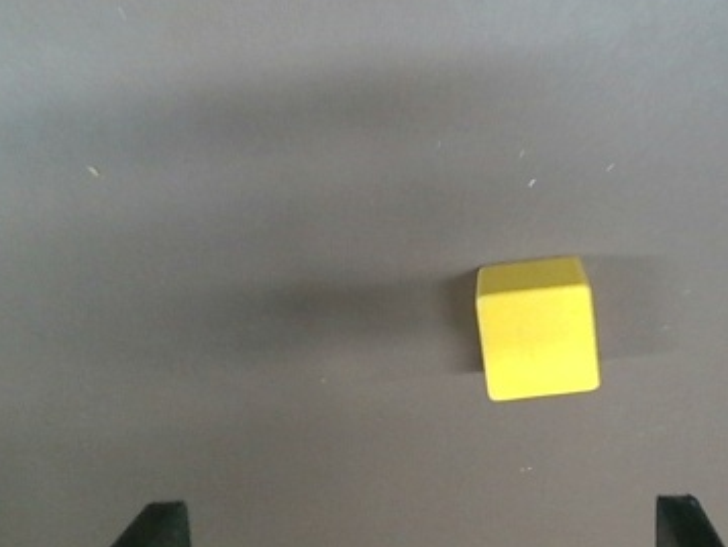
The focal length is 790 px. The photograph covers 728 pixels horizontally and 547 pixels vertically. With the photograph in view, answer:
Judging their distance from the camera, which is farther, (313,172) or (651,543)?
(651,543)

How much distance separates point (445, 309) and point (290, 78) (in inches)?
5.39

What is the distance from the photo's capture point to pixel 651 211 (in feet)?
1.213

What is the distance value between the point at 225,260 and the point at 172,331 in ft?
0.163

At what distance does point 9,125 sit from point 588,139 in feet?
0.935

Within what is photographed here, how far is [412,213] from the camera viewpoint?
39.1cm

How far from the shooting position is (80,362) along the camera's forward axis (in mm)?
445

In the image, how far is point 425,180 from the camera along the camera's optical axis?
1.264 ft

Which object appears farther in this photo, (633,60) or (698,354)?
(698,354)

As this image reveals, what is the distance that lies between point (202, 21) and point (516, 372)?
22.1cm

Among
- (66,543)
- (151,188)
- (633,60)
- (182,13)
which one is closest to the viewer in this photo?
(633,60)

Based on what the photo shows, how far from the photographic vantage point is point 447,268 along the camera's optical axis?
0.396 metres

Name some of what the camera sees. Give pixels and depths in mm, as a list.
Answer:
- block (537, 329): 351 mm

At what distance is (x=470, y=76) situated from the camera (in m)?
0.367

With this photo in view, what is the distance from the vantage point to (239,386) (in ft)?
1.424

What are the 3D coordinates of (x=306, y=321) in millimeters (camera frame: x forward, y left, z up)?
(417, 28, -24)

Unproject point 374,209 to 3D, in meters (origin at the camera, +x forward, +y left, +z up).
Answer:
(0.394, -0.006, 0.032)

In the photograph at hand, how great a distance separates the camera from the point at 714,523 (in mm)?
412
